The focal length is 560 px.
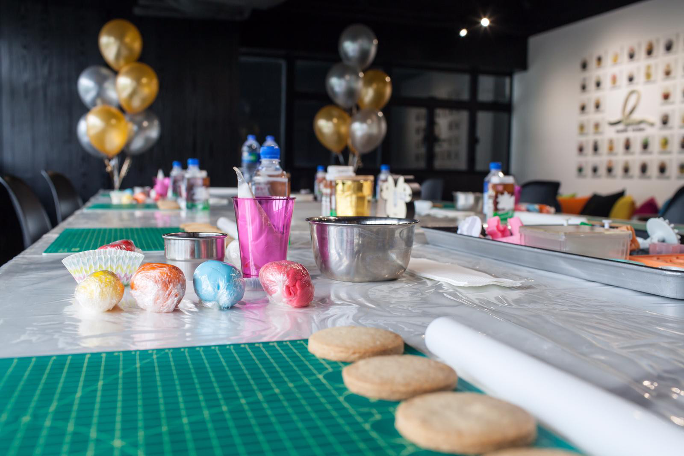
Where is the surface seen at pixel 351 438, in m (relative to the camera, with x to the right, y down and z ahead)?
(0.01, 0.12, 0.32)

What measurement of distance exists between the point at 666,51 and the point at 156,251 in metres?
5.70

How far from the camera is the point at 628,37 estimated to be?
5.76 m

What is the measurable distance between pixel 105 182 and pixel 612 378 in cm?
588

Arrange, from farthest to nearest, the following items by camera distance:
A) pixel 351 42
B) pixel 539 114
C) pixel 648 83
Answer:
pixel 539 114, pixel 648 83, pixel 351 42

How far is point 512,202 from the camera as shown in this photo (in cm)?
167

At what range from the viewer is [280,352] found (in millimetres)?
484

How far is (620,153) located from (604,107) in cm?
57

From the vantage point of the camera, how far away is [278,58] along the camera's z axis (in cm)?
644

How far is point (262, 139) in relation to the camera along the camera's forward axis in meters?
6.51

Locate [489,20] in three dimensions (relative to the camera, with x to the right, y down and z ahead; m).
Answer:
(0.48, -0.67, 1.81)

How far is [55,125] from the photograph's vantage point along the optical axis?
5477 mm

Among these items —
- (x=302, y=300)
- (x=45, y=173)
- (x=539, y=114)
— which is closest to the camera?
(x=302, y=300)

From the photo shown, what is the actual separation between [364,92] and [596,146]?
9.67 feet

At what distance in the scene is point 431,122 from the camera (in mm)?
7148

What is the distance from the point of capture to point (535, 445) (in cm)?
32

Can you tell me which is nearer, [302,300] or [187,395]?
[187,395]

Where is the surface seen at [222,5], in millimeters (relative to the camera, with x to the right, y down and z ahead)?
(-1066, -1985, 5004)

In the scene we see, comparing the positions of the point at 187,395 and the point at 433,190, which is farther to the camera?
the point at 433,190

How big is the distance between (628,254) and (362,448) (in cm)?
80

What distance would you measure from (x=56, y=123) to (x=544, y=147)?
5552 mm

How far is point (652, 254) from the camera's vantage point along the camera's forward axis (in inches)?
40.9

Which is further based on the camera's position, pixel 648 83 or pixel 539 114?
pixel 539 114
